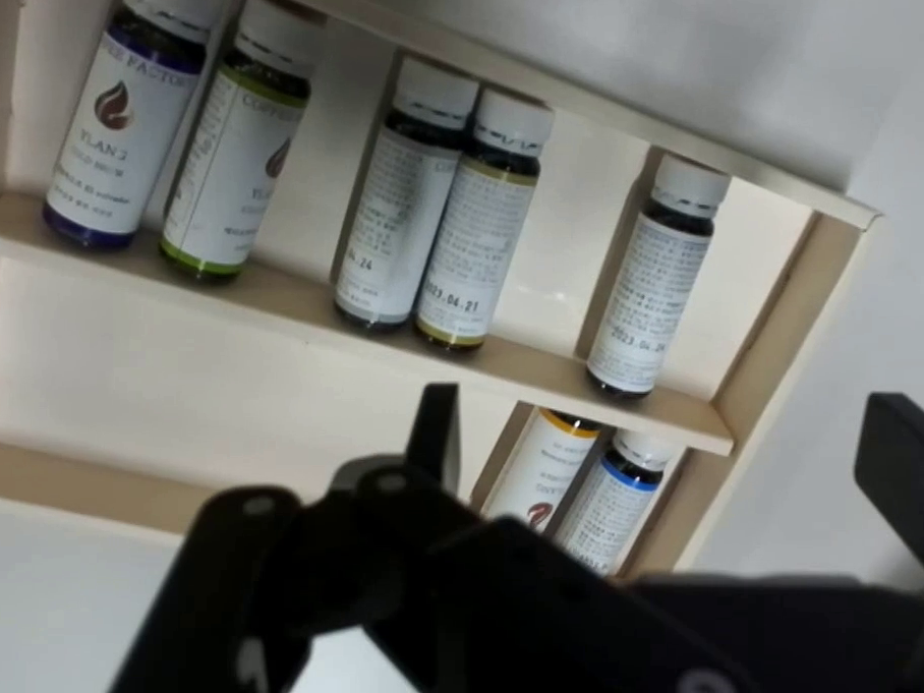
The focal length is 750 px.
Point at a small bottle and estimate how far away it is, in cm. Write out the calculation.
Position in the image: (491, 195)
Edge pixels: (442, 346), (521, 99)
Span in the image = sqrt((521 - 442)**2 + (346 - 99)**2) = 259 px
Real span ~ 7.7 cm
Distance from the camera = focal length * real span / span in the image = 750 * 7.7 / 259 = 22.3 cm
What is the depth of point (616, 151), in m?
0.234
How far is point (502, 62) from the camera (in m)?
0.200
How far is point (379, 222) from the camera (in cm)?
21.4
